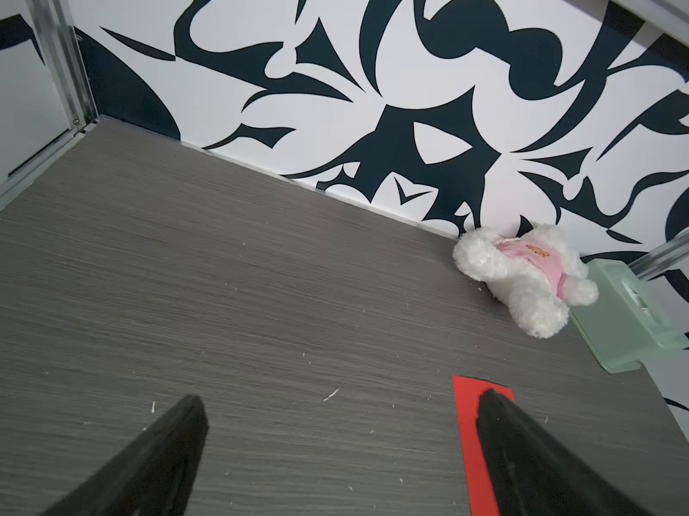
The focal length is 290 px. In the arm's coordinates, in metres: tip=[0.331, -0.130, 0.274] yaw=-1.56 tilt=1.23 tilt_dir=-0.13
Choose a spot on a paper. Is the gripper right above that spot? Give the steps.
Paper: pixel (466, 415)
Going straight down, the gripper lands at: (243, 486)
Gap right in the picture ≈ 0.284 m
Gap up in the picture ≈ 0.080 m
Picture right, in the arm's axes = (cos(yaw), sin(yaw)) = (cos(-1.56), sin(-1.56)) = (0.011, -1.000)
Picture up, in the arm's axes = (-sin(yaw), cos(yaw)) = (1.000, 0.011)
Move = gap right × picture right + gap up × picture up = 0.284 × (0.011, -1.000) + 0.080 × (1.000, 0.011) = (0.083, -0.283) m
Target = tip + move = (0.331, -0.130) + (0.083, -0.283) = (0.414, -0.413) m
Length of the move = √(0.083² + (-0.283)²) = 0.295 m
Lined up (within 0.02 m)? 0.295 ≥ 0.02, so no
